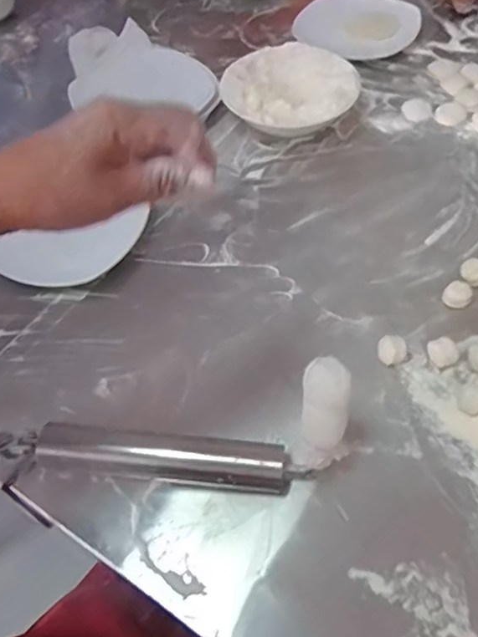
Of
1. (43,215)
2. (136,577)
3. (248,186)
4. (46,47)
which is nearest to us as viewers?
(43,215)

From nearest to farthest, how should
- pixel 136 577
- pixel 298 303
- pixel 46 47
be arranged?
pixel 136 577 → pixel 298 303 → pixel 46 47

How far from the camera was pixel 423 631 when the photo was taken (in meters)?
0.444

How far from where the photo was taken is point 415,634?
1.457 feet

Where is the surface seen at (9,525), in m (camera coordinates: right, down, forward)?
(-0.403, 0.362, 1.074)

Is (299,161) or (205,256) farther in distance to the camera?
(299,161)

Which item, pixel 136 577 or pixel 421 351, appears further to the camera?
pixel 421 351

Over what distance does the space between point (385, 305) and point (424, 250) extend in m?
0.089

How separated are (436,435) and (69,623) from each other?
1.205ft

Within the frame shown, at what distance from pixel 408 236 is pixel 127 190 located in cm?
42.6

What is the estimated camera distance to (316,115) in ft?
2.244

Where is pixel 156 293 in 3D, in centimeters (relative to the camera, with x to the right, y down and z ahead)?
(-8.5, -2.6, 61.7)

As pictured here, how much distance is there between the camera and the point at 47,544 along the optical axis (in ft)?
3.483

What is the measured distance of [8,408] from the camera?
0.555 metres

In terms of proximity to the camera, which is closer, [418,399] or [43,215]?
[43,215]

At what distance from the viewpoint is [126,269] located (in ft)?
2.083

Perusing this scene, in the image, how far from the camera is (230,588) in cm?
46.6

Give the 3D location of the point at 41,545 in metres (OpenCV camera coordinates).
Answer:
(-0.341, 0.390, 1.059)

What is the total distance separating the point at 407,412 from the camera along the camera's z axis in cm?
53.4

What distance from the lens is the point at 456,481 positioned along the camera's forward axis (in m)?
0.500

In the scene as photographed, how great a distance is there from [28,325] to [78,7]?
1.938 feet

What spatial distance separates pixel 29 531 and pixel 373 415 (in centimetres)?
77.3

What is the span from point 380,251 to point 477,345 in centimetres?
14.4
